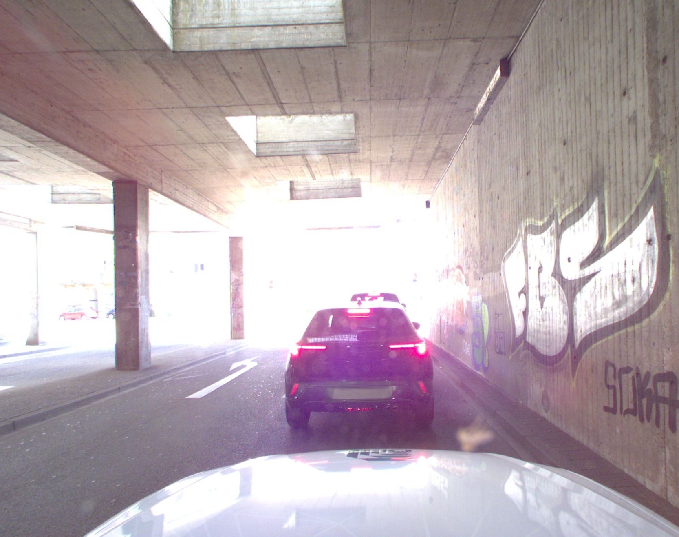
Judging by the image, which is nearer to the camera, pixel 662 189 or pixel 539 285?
pixel 662 189

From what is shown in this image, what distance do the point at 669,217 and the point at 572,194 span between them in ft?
4.51

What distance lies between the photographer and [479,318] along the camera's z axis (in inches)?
286

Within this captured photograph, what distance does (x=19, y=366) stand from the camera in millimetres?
11202

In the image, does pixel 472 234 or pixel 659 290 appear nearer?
pixel 659 290

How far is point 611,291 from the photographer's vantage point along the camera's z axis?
3.16 metres

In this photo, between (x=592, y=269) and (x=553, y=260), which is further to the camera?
(x=553, y=260)

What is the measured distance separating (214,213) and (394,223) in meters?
7.22

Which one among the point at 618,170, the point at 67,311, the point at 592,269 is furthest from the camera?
the point at 67,311

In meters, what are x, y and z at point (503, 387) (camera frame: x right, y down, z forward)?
(2.64, 1.87, 5.95)

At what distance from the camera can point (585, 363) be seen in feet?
11.7

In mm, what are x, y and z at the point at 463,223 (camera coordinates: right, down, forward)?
(2775, -951, 8597)

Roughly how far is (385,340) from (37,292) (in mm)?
17502

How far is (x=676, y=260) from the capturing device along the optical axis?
8.11ft

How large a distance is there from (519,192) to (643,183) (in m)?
2.57

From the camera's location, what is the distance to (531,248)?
4.90 meters

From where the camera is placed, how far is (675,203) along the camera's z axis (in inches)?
98.2

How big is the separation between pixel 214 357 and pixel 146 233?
373 centimetres

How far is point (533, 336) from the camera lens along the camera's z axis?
186 inches

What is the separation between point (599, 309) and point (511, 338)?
233 cm

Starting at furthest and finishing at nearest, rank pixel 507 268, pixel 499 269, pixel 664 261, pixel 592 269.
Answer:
pixel 499 269 > pixel 507 268 > pixel 592 269 > pixel 664 261

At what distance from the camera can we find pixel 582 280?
370 cm

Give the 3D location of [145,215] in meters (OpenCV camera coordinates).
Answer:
(-4.26, -1.12, 9.39)
